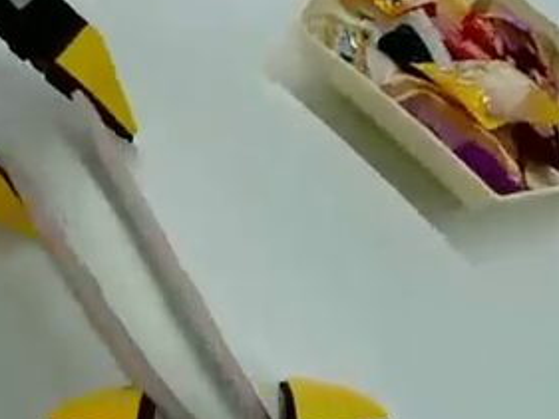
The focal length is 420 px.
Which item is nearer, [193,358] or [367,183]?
[193,358]

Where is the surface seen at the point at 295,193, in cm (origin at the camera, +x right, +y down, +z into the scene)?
(0.7, -0.6, 17.1)

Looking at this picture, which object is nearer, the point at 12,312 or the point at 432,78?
the point at 12,312

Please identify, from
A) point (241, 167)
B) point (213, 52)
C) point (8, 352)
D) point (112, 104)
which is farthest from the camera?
point (213, 52)

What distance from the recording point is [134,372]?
12.6 centimetres

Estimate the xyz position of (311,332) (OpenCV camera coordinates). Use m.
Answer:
(0.012, 0.043, 0.144)

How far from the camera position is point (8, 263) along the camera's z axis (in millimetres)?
136

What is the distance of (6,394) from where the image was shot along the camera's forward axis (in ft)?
0.370

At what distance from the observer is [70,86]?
141 mm

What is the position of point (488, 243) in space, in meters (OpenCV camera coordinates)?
(0.094, 0.016, 0.173)

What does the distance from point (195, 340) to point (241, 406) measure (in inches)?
1.08

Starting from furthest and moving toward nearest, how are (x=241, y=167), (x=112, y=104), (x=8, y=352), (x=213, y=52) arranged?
(x=213, y=52)
(x=241, y=167)
(x=112, y=104)
(x=8, y=352)

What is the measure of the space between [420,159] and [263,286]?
86mm

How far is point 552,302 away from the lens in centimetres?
16.2

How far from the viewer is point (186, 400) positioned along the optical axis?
4.93 inches

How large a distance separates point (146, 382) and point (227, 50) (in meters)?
0.165

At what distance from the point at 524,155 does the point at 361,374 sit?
133 mm

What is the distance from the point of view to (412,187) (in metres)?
0.181

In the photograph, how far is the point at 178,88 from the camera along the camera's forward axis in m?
0.191

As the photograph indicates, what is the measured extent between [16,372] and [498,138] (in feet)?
0.701

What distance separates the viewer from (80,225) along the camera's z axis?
0.489ft

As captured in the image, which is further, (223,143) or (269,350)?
(223,143)

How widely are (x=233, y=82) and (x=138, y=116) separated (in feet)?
0.163
